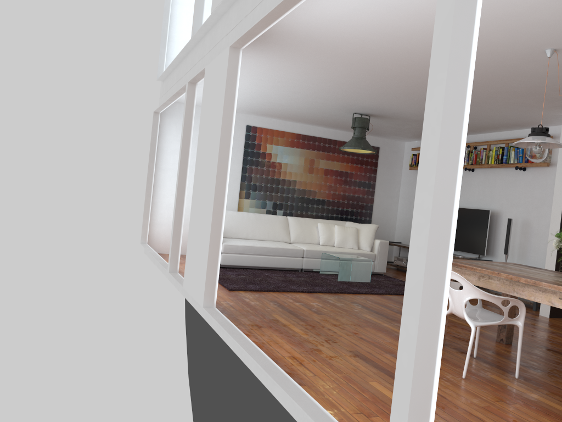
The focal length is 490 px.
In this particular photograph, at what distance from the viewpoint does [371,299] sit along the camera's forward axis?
596cm

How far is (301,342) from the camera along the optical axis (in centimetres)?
382

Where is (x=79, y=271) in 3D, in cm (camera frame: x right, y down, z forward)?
(-344, 102, 829)

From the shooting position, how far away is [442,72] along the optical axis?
4.99 feet

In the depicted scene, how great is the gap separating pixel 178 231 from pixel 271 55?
2111 mm

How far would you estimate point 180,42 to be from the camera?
7958mm

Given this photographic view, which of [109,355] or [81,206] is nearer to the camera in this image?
[109,355]

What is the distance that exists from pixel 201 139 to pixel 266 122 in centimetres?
426

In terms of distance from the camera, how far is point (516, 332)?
4989 millimetres

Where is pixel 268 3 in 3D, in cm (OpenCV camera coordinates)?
(-9, -144, 339)

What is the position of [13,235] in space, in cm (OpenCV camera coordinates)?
(-419, 38, 764)

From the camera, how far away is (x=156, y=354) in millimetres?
8363

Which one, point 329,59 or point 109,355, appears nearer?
point 329,59

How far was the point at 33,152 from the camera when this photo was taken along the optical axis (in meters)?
8.01

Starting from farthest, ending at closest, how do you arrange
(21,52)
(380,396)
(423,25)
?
(21,52)
(423,25)
(380,396)

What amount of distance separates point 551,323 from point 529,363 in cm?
206

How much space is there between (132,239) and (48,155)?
2054 mm

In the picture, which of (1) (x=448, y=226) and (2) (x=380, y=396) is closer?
(1) (x=448, y=226)

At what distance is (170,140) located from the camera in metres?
8.00

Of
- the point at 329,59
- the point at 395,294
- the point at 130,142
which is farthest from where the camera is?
the point at 130,142

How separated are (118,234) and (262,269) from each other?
10.4 ft

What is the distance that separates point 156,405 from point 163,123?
4529 millimetres

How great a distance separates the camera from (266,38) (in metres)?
4.34
